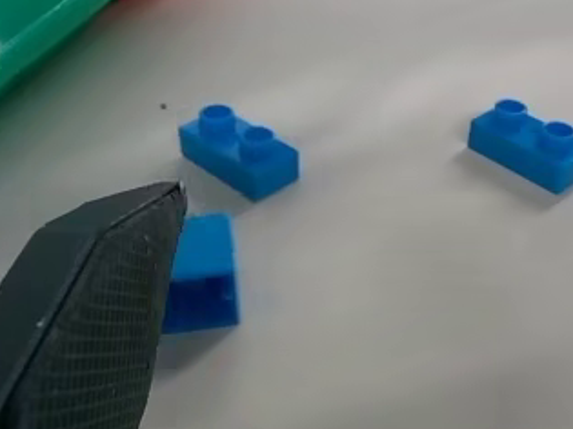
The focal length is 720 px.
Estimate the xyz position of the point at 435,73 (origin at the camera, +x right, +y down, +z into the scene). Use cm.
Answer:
(5.2, -4.9, 24.3)

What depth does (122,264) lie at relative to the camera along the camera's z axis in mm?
81

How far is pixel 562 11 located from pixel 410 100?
10.1 cm

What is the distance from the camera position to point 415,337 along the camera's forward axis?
0.15 m

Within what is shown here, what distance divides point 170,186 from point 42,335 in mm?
38

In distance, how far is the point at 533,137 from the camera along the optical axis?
19.6 centimetres

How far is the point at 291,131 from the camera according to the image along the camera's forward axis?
0.719 ft

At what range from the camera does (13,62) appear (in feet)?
0.64

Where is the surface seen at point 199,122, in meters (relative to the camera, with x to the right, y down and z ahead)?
(-0.024, -0.026, 0.203)

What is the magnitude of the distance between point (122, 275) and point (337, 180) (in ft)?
0.41

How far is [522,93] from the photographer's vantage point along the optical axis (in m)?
0.23

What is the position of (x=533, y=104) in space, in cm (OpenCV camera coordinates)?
(8.1, -3.6, 22.6)

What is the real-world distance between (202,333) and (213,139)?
0.211 feet

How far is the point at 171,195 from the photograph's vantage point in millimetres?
99

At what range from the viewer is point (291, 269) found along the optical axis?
0.17m

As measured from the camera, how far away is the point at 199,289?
0.489 ft

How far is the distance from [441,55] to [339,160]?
0.241ft
